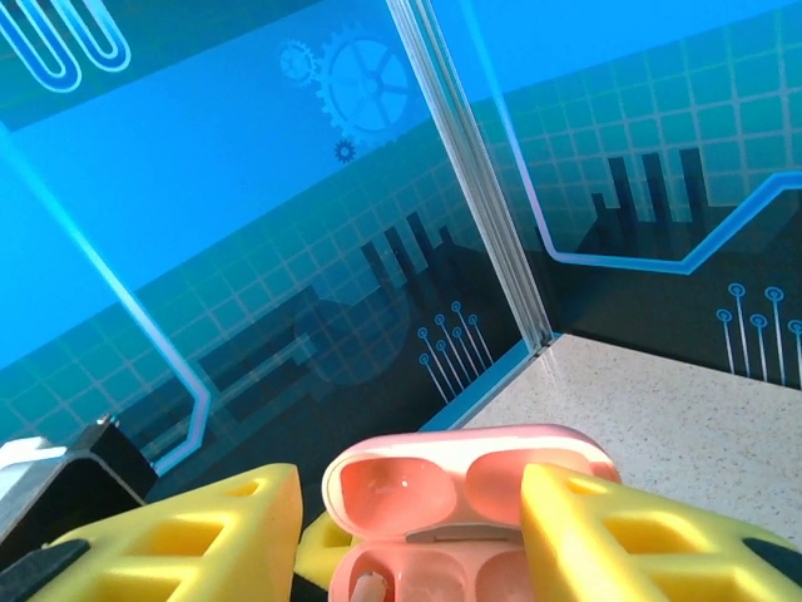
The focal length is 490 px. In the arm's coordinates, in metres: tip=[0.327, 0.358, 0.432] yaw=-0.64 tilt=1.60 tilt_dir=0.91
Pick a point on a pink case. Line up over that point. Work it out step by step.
Pink case: at (430, 501)
Spot straight below the gripper: (444, 547)
Gap right in the picture ~ 0.000 m
Gap up in the picture ~ 0.007 m
Picture right, in the arm's axes = (cos(yaw), sin(yaw)) = (cos(-0.64), sin(-0.64)) = (0.802, -0.597)
Picture up, in the arm's axes = (-sin(yaw), cos(yaw)) = (0.597, 0.802)
Move = gap right * picture right + gap up * picture up = 0.000 * (0.802, -0.597) + 0.007 * (0.597, 0.802) = (0.004, 0.006) m
Goal = tip + move = (0.327, 0.358) + (0.004, 0.006) = (0.331, 0.364) m
Distance to move = sqrt(0.004**2 + 0.006**2) = 0.007 m
Already lined up (within 0.02 m)? 0.007 < 0.02, so yes
